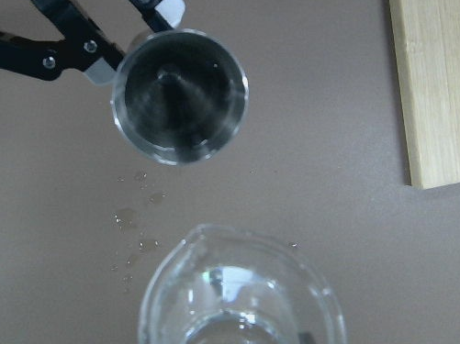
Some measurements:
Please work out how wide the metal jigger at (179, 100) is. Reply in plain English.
roughly 44 mm
